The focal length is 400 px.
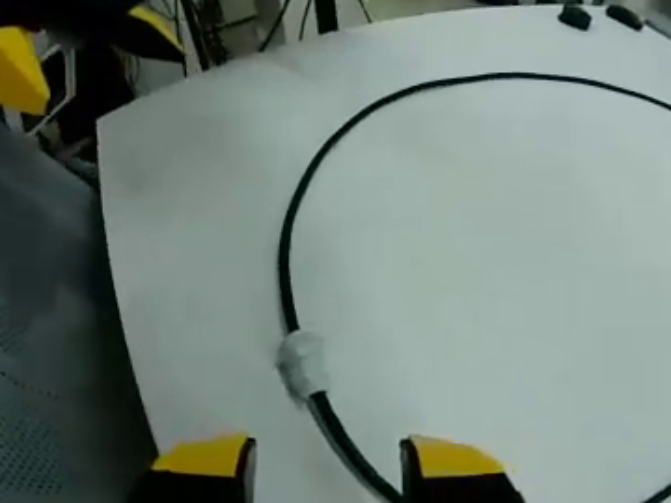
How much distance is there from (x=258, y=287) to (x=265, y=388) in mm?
63

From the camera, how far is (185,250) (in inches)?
9.93

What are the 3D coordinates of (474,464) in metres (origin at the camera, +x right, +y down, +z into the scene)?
(0.035, 0.054, 0.085)

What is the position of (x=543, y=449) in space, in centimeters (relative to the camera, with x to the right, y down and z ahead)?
(10.4, 9.7, 15.7)

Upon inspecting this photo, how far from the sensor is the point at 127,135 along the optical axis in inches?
14.04

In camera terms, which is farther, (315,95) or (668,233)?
(315,95)

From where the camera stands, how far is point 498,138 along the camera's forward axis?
30.8cm

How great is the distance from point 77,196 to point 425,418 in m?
0.31

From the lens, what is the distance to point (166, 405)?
0.19 m

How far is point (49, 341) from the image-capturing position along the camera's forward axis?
185mm

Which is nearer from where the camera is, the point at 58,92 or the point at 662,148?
the point at 662,148

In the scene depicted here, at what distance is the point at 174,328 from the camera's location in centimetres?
21.5

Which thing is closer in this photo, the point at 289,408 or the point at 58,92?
the point at 289,408

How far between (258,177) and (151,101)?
222 mm

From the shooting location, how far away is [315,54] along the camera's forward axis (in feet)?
1.41

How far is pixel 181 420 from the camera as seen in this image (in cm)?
18.0

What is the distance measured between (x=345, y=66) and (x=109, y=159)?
0.27 m

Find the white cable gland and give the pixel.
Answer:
[301,366]
